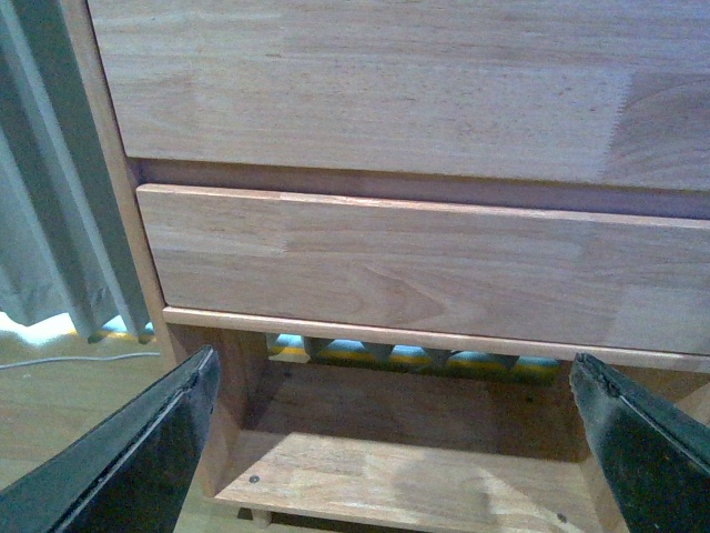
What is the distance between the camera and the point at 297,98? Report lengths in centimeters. 33.4 cm
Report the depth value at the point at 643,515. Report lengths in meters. 0.080 m
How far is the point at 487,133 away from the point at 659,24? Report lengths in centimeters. 12.0 cm
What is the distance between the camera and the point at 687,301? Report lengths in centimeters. 38.4 cm
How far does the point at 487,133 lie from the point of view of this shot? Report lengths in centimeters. 33.0 cm
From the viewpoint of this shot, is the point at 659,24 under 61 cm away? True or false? true
